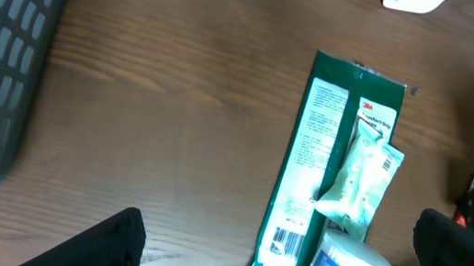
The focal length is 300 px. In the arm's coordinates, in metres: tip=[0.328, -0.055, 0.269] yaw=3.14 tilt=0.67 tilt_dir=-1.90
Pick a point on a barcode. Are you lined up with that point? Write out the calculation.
Barcode: at (287, 239)
Spot straight below the gripper: (218, 184)
Gap right in the picture ≈ 0.084 m
Gap up in the picture ≈ -0.065 m
Picture right, in the arm's axes = (cos(yaw), sin(yaw)) = (cos(3.14), sin(3.14)) = (-1.000, 0.002)
Picture up, in the arm's axes = (-sin(yaw), cos(yaw)) = (-0.002, -1.000)
Move = gap right * picture right + gap up * picture up = 0.084 * (-1.000, 0.002) + (-0.065) * (-0.002, -1.000) = (-0.084, 0.065) m
Goal = tip + move = (0.328, -0.055) + (-0.084, 0.065) = (0.244, 0.010) m
Distance to move = sqrt((-0.084)^2 + 0.065^2) = 0.106 m
Lined up (within 0.02 m)? 0.106 >= 0.02, so no
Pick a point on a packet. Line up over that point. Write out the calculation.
Packet: at (349, 203)
Spot straight below the gripper: (218, 184)
Gap right in the picture ≈ 0.150 m
Gap up in the picture ≈ -0.020 m
Picture right, in the arm's axes = (cos(yaw), sin(yaw)) = (cos(3.14), sin(3.14)) = (-1.000, 0.002)
Picture up, in the arm's axes = (-sin(yaw), cos(yaw)) = (-0.002, -1.000)
Move = gap right * picture right + gap up * picture up = 0.150 * (-1.000, 0.002) + (-0.020) * (-0.002, -1.000) = (-0.150, 0.020) m
Goal = tip + move = (0.328, -0.055) + (-0.150, 0.020) = (0.178, -0.035) m
Distance to move = sqrt((-0.150)^2 + 0.020^2) = 0.151 m
Lined up before moving (within 0.02 m)? 0.151 >= 0.02, so no
